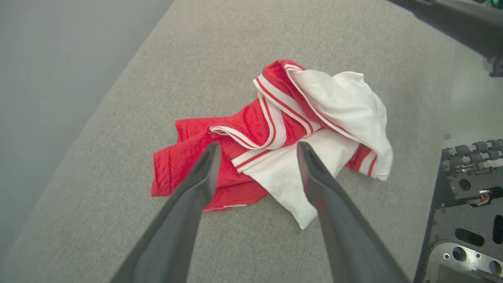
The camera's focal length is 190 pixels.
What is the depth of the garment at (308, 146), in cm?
21.3
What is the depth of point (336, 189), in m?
0.073
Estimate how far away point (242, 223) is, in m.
0.213
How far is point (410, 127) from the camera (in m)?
0.240
